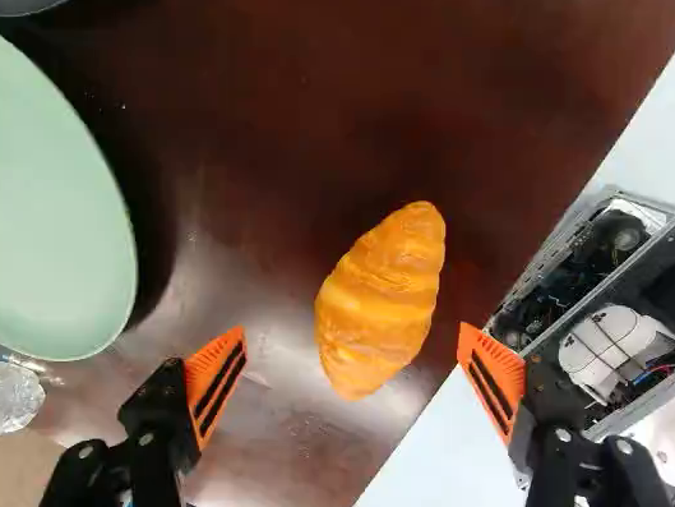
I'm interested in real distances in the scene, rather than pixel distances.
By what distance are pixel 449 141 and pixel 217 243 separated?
0.161 meters

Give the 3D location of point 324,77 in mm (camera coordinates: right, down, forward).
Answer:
(-6, -92, 163)

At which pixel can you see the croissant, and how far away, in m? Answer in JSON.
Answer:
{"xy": [382, 300], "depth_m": 0.158}

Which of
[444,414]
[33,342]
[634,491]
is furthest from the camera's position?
[444,414]

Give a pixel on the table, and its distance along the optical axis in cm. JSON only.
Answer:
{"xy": [250, 86], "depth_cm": 17.2}

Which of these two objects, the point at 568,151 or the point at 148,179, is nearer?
the point at 568,151

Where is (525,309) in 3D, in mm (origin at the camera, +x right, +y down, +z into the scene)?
(555, 166, 870)

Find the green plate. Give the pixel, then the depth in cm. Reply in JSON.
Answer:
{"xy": [27, 188], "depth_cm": 22.2}

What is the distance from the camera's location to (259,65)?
16.8 cm

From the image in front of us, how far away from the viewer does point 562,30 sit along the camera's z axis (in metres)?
0.134

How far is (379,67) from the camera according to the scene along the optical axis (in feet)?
0.512

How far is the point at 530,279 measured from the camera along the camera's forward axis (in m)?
0.857

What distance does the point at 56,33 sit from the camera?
185mm

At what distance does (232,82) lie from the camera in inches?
6.84

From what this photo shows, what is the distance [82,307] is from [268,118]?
22.1 centimetres

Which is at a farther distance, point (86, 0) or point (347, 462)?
point (347, 462)

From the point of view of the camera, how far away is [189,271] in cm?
22.8

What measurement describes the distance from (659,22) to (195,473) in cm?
48.4

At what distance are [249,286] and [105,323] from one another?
0.129m

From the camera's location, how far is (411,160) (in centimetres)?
16.8
